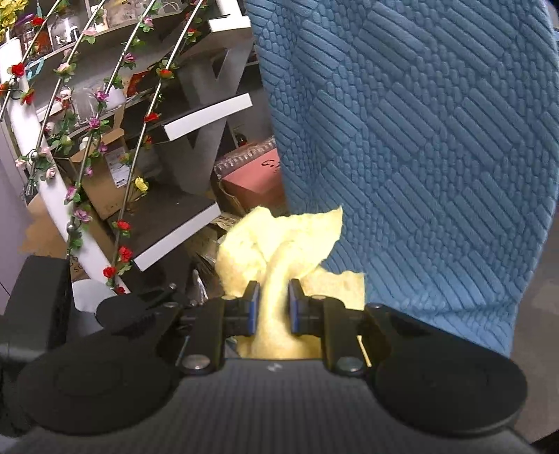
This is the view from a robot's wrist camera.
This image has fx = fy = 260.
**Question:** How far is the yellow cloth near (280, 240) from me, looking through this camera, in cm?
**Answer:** 16.5 cm

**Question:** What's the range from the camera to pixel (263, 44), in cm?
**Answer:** 26.0 cm

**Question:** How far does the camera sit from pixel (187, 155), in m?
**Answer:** 0.814 m

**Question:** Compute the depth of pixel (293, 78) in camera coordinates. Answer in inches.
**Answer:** 10.5 in

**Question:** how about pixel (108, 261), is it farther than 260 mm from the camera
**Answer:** yes

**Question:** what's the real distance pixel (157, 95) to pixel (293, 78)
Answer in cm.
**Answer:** 31.8 cm

